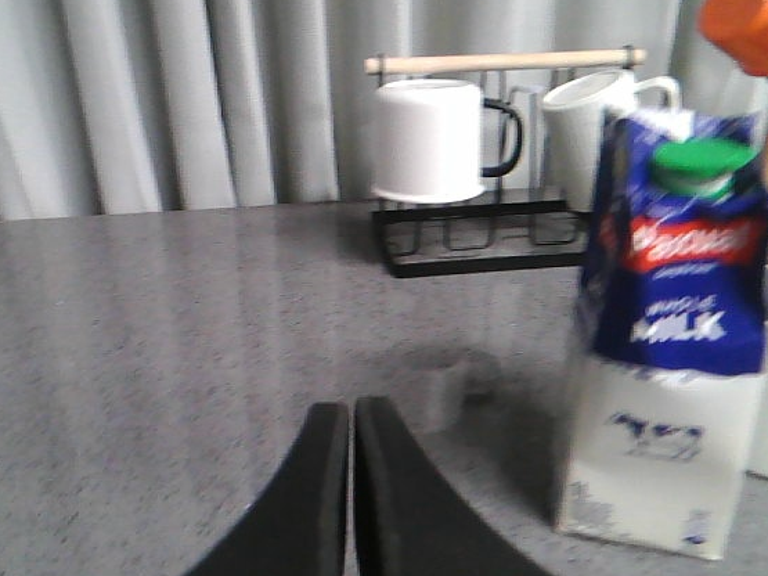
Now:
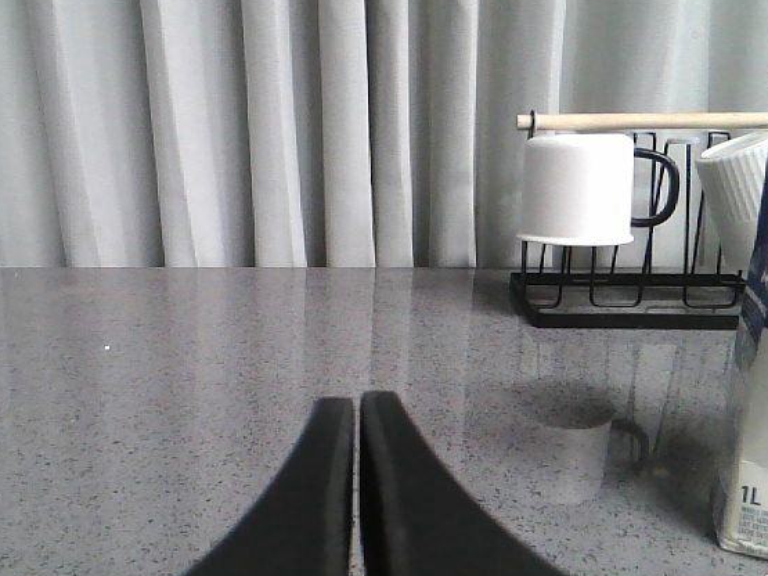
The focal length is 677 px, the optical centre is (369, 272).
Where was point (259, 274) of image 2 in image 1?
[107, 225]
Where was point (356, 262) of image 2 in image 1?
[213, 202]
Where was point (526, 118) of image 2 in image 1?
[375, 62]
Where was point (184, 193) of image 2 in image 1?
[7, 138]
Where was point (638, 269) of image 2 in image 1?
[491, 201]
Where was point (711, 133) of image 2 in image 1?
[555, 70]
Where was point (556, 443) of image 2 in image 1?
[414, 422]
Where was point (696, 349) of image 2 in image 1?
[541, 293]
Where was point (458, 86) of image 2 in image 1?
[307, 13]
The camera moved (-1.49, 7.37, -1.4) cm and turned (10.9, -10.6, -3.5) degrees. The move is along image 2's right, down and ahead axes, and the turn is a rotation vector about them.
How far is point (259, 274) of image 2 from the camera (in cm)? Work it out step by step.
In image 1: (107, 225)
Lens distortion: small
Corrected for the turn = (107, 225) rotated by (-10.9, 10.6, 3.5) degrees = (242, 342)
Shift in y = 342 - 274 = 68 px
Pixels from centre = 342 - 272 = 70 px
Depth = (focal length * move down - pixels from centre * move ahead) / shift = (677 * 7.37 - 70 * (-1.4)) / 68 = (4989.49 - (-98)) / 68 = 5087.49 / 68 = 74.8 cm
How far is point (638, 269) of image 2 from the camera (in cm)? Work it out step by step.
In image 1: (491, 201)
Lens distortion: small
Corrected for the turn = (491, 201) rotated by (-10.9, 10.6, 3.5) degrees = (627, 342)
Shift in y = 342 - 269 = 73 px
Pixels from centre = 342 - 272 = 70 px
Depth = (focal length * move down - pixels from centre * move ahead) / shift = (677 * 7.37 - 70 * (-1.4)) / 73 = (4989.49 - (-98)) / 73 = 5087.49 / 73 = 69.7 cm
